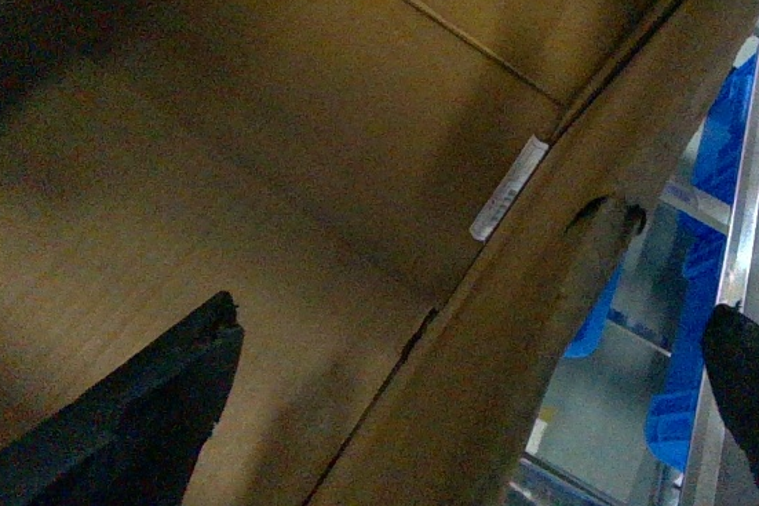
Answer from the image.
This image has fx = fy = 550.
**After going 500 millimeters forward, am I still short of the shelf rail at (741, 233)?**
no

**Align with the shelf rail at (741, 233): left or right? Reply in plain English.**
That's right.

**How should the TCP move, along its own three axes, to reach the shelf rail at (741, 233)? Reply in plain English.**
You'd move 220 millimeters right, 158 millimeters down and 255 millimeters forward.

